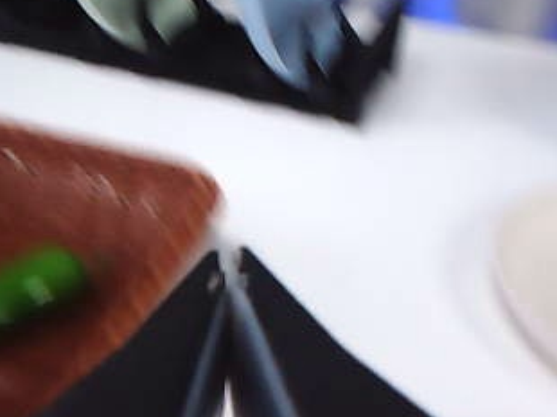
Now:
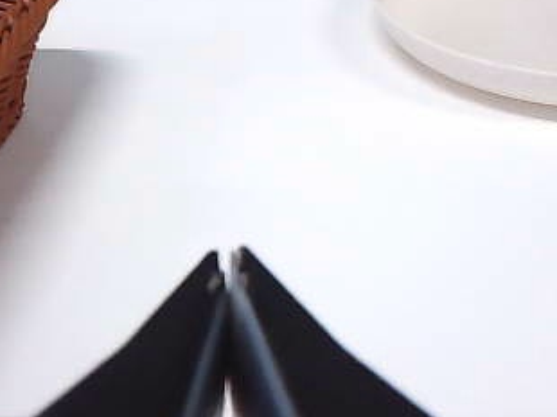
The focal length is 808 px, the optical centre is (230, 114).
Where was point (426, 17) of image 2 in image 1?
[544, 279]
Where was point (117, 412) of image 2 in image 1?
on the gripper
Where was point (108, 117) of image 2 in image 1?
hidden
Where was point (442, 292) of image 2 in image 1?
out of view
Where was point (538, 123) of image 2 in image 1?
out of view
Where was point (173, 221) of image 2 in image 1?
out of view
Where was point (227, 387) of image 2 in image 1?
on the gripper
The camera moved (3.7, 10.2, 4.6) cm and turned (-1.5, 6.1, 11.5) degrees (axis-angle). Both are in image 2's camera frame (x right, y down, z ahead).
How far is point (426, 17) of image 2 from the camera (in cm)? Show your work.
Match in image 1: (544, 279)
Lens distortion: small
With the camera's turn undone = (544, 279) rotated by (1.5, -6.1, -11.5) degrees = (471, 197)
Shift in y = 197 − 17 = 180 px
Pixels from centre = 197 − 114 = 83 px
Depth = (focal length × move down − pixels from centre × move ahead) / shift = (808 × 10.2 − 83 × 4.6) / 180 = (8241.6 − 381.8) / 180 = 7859.8 / 180 = 43.7 cm
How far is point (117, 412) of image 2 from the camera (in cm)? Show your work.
Match in image 1: it moves with the camera, so can't triangulate
Depth by eye ≈ 8.1 cm
